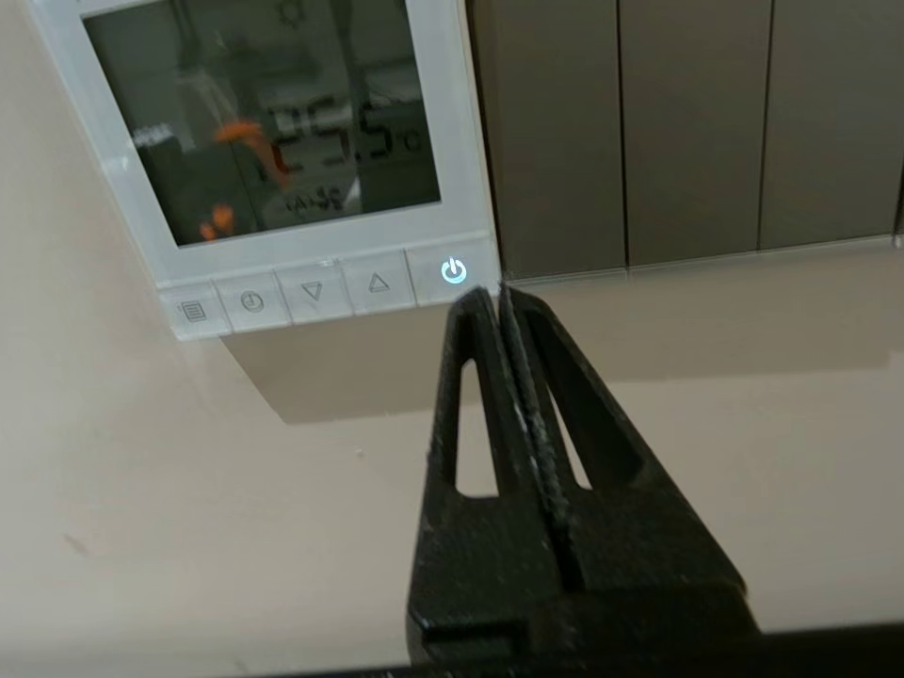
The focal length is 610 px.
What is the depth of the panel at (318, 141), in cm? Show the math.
Physical size ≈ 8.1 cm
Edge pixels: (104, 171), (478, 119)
Size in pixels = √((478 - 104)² + (171 - 119)²) = 378 px
Depth = focal length × physical size / size in pixels = 610 × 8.1 / 378 = 13.1 cm
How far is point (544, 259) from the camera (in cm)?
13.6
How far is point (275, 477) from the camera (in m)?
0.194
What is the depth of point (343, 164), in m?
0.126
